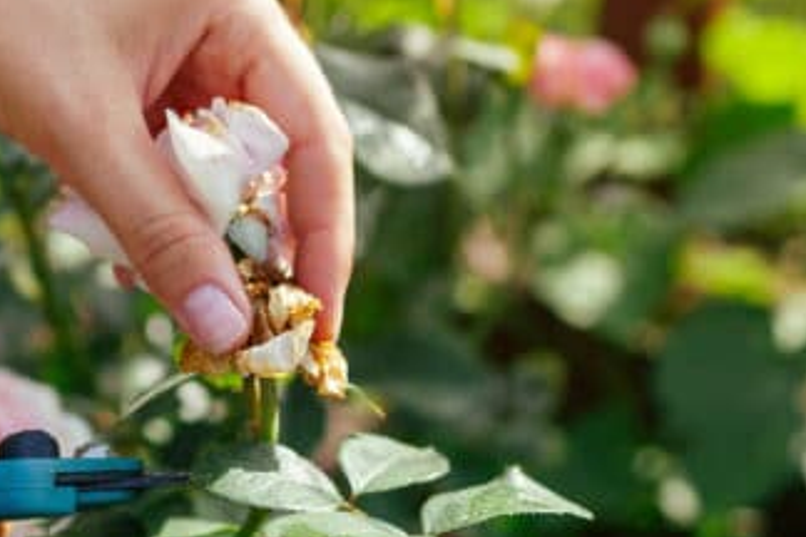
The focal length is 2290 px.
| the spent flower head at x=254, y=232_width | 49 millimeters |
| the spent flower head at x=254, y=232 major axis length | 89 millimeters |
| estimated depth of the spent flower head at x=254, y=232 | 638 millimeters |
| distance from the spent flower head at x=254, y=232 to the wilted white rose bloom at x=210, y=175 | 26 millimeters |
